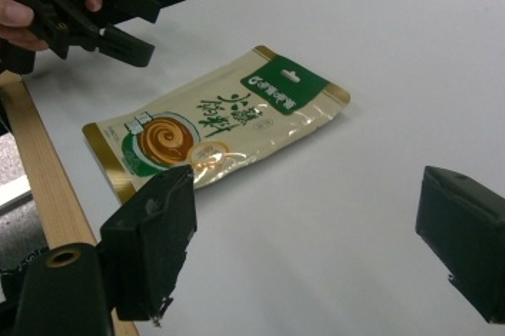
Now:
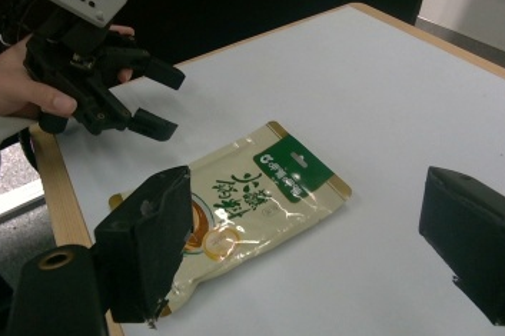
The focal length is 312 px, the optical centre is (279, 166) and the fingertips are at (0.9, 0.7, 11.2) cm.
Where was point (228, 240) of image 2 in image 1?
[216, 152]
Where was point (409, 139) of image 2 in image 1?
[408, 52]
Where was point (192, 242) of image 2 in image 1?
[175, 156]
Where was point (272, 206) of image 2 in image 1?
[264, 121]
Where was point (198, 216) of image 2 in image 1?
[181, 133]
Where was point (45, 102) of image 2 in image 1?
out of view
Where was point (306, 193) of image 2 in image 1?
[301, 105]
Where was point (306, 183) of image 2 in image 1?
[299, 96]
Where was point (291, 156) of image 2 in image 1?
[281, 74]
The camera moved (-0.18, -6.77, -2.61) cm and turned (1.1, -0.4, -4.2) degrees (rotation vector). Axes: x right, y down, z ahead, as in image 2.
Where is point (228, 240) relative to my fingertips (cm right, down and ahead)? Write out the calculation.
Match in image 1: (216, 152)
Lens distortion: small
With the camera's turn undone = (216, 152) rotated by (-1.1, 0.4, 4.2) degrees = (219, 154)
Shift in y = 154 - 240 = -86 px
Pixels from centre = 154 - 166 = -12 px
Depth = (focal length · move down - pixels from centre · move ahead) / shift = (312 · (-6.77) - (-12) · (-2.61)) / (-86) = (-2112.24 - 31.32) / (-86) = -2143.56 / (-86) = 24.9 cm
Right of the camera = (x - centre x) · depth / focal length = (228 - 279) · 24.9 / 312 = -4.1 cm
Down from the camera = (y - centre y) · depth / focal length = (240 - 166) · 24.9 / 312 = 5.9 cm
From the fingertips = (right, down, depth) - fingertips = (-4.1, 5.9, 24.9) - (0.9, 0.7, 11.2) = (-5.0, 5.2, 13.7) cm
Would closing now pinch that exact spot? no
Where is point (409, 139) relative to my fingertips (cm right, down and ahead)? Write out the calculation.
Match in image 1: (408, 52)
Lens distortion: small
With the camera's turn undone = (408, 52) rotated by (-1.1, 0.4, 4.2) degrees = (417, 68)
Shift in y = 68 - 139 = -71 px
Pixels from centre = 68 - 166 = -98 px
Depth = (focal length · move down - pixels from centre · move ahead) / shift = (312 · (-6.77) - (-98) · (-2.61)) / (-71) = (-2112.24 - 255.78) / (-71) = -2368.02 / (-71) = 33.4 cm
Right of the camera = (x - centre x) · depth / focal length = (409 - 279) · 33.4 / 312 = 13.9 cm
Down from the camera = (y - centre y) · depth / focal length = (139 - 166) · 33.4 / 312 = -2.9 cm
From the fingertips = (right, down, depth) - fingertips = (13.9, -2.9, 33.4) - (0.9, 0.7, 11.2) = (13.0, -3.6, 22.2) cm
Would closing now pinch that exact spot? no
